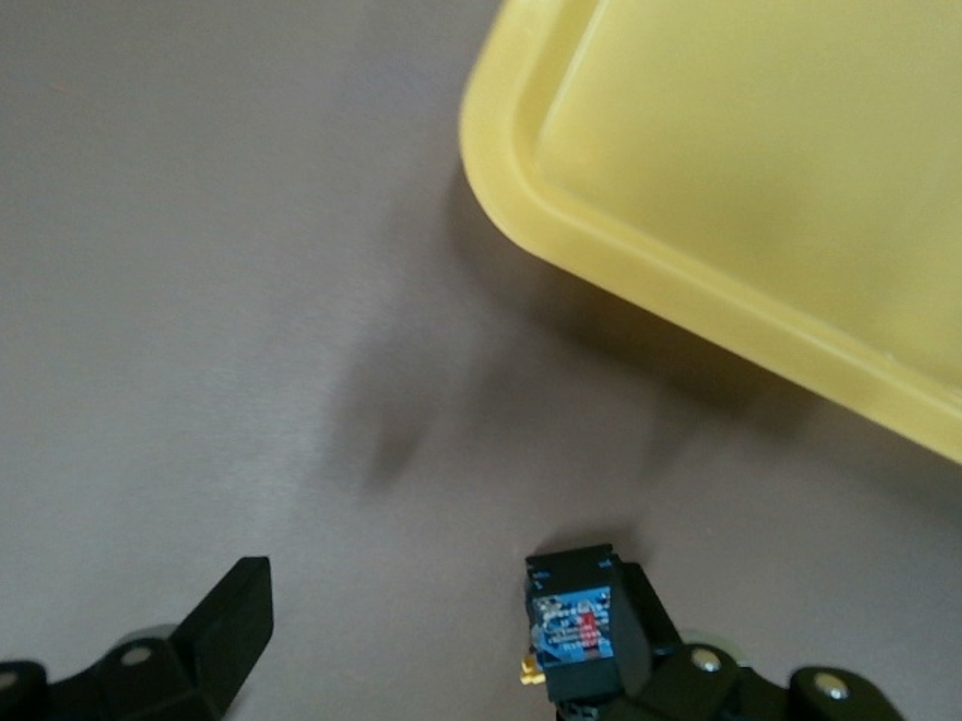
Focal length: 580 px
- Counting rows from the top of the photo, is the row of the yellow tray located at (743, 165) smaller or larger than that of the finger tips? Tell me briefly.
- The row number is smaller for the yellow tray located at (743, 165).
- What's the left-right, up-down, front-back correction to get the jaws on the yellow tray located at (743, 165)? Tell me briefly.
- 9.7 cm right, 12.1 cm up and 4.2 cm forward.
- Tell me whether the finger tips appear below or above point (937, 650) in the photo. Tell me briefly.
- In the photo, the finger tips are above point (937, 650).
